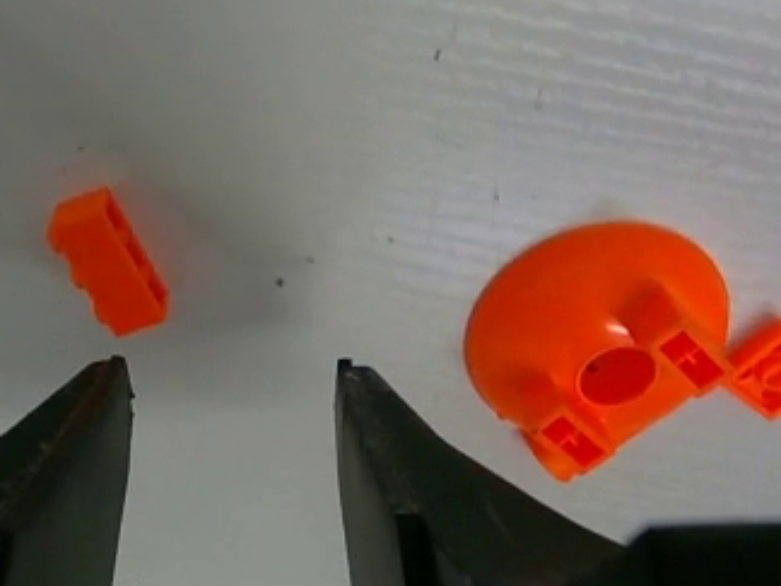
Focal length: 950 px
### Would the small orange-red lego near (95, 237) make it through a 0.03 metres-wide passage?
Yes

